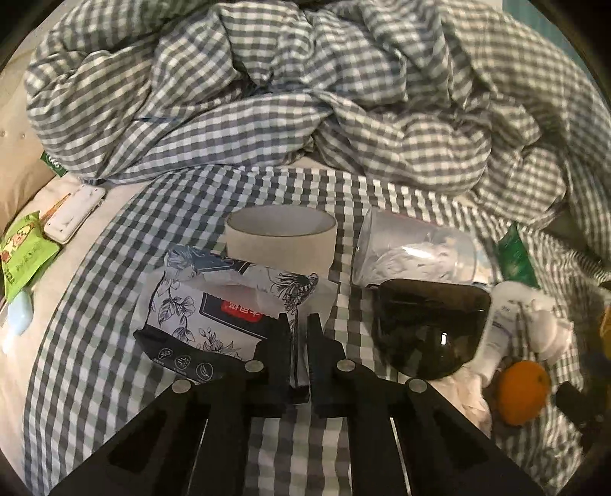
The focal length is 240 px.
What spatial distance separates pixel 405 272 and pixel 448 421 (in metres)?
0.118

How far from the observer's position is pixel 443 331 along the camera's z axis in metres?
0.110

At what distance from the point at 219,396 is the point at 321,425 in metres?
0.085

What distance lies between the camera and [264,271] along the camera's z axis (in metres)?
0.123

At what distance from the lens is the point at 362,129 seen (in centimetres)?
22.9

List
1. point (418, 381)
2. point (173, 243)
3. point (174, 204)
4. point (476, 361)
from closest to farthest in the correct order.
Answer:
point (418, 381) < point (476, 361) < point (173, 243) < point (174, 204)

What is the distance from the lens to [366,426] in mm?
51

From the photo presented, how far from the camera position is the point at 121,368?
0.120 m

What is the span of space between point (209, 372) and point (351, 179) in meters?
0.244

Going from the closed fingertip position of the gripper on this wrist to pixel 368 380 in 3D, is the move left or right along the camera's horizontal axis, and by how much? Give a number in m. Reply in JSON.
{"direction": "right", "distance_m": 0.025}

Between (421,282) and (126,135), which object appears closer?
(421,282)

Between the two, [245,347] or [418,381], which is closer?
[418,381]

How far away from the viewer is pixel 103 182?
0.253 m

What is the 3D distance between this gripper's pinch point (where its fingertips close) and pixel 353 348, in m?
0.048

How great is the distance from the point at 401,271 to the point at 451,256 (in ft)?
0.135

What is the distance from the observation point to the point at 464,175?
0.780 ft

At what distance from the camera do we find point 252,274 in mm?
122

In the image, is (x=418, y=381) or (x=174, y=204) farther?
(x=174, y=204)

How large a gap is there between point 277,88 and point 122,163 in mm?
226

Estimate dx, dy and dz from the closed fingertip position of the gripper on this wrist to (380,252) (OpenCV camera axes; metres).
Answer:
(0.059, -0.041, 0.029)

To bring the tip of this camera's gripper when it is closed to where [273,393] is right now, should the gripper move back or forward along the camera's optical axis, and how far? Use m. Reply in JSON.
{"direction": "back", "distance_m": 0.061}

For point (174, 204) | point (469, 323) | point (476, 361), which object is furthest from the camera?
point (174, 204)

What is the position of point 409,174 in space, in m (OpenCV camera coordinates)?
(0.136, -0.104, 0.247)

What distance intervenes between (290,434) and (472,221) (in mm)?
307

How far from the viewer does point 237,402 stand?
6.0 centimetres

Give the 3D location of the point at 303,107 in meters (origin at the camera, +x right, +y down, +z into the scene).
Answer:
(0.007, -0.179, 0.232)

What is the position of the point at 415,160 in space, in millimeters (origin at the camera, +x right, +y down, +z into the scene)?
(145, -125, 244)
